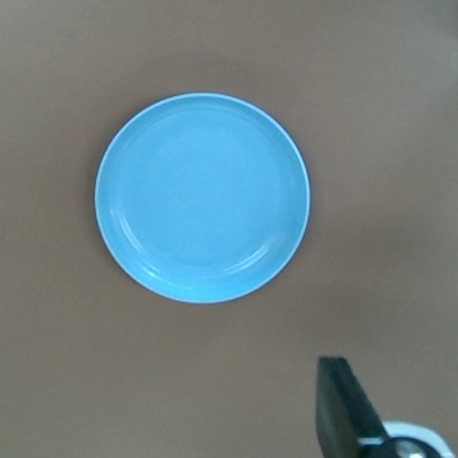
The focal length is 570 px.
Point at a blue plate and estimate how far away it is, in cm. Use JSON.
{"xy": [204, 183], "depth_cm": 54.0}
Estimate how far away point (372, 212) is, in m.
0.544
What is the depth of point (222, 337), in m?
0.567
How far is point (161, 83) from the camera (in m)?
0.530
